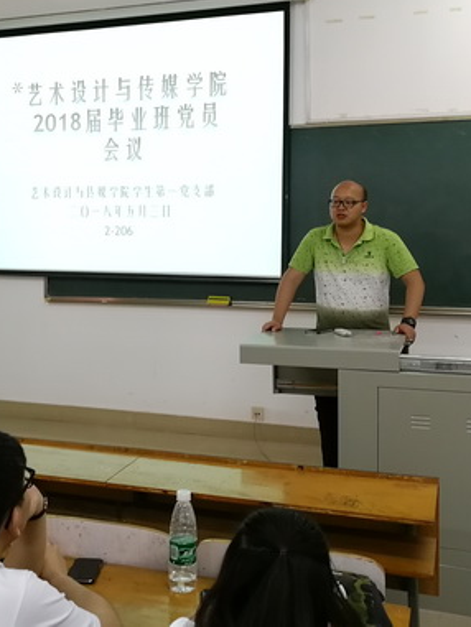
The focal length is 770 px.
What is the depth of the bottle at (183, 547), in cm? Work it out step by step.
Opposite edges: (185, 488), (181, 593)
Real span ≈ 24.5 cm
Apparent span = √((185 - 181)² + (593 - 488)²) = 105 px
Distance from the camera = focal length × real span / apparent span = 770 × 24.5 / 105 = 179.7 cm
